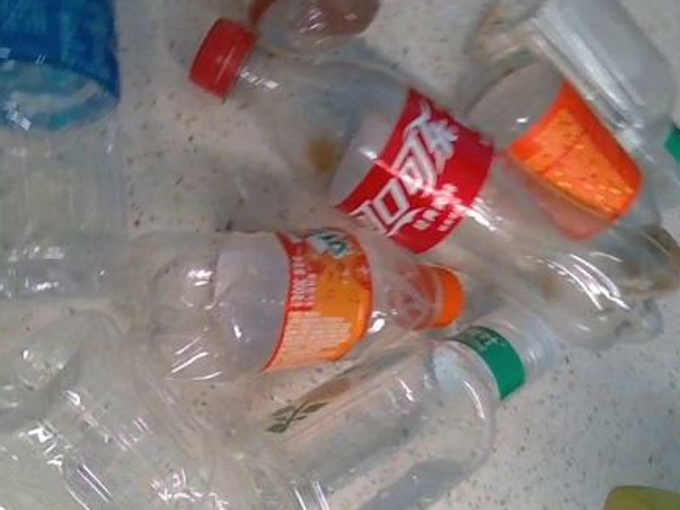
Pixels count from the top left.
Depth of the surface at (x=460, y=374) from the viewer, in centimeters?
Around 27.2 centimeters
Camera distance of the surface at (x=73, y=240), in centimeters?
Around 18.9 centimeters
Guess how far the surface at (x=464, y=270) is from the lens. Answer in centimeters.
Around 29.7 centimeters
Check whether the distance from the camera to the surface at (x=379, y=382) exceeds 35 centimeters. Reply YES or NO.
NO
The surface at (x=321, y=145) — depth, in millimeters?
Around 267 millimeters
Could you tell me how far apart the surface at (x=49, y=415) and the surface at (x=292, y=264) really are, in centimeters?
Around 9.7 centimeters
